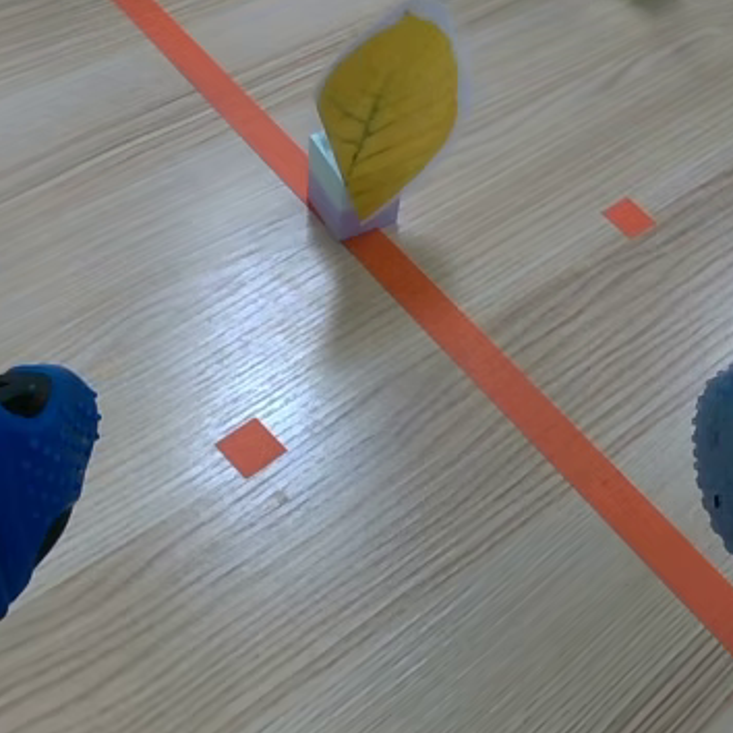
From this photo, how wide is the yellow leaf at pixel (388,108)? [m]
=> The yellow leaf at pixel (388,108) has a width of 0.065 metres.
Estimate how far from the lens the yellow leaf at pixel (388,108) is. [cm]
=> Looking through the camera, the yellow leaf at pixel (388,108) is about 31.3 centimetres away.
